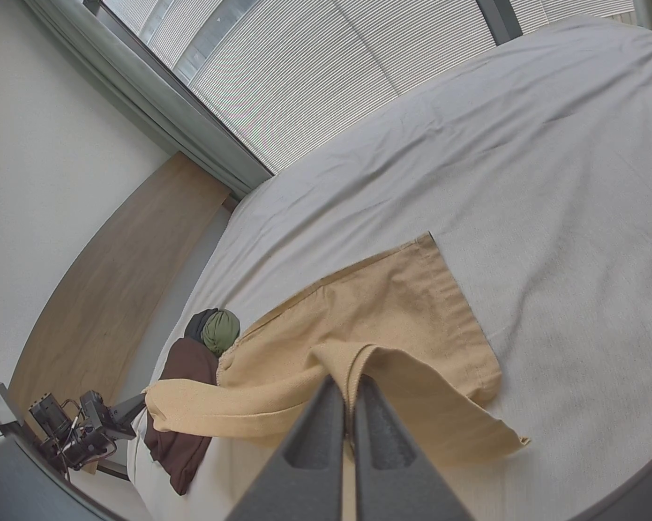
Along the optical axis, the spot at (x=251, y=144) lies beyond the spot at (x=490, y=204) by 96.7 cm.
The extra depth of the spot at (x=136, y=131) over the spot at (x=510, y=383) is 91.2 cm.
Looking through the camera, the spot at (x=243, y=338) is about 48.9 cm away.
